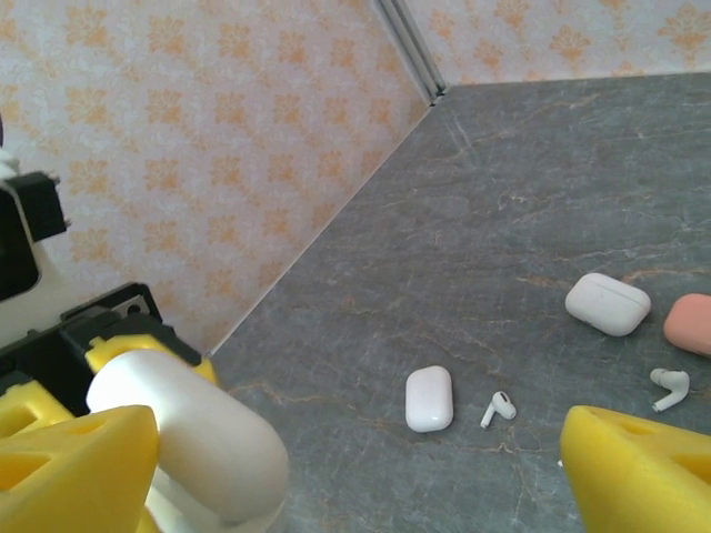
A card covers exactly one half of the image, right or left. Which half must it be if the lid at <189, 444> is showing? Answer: right
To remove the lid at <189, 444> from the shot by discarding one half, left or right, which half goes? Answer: left
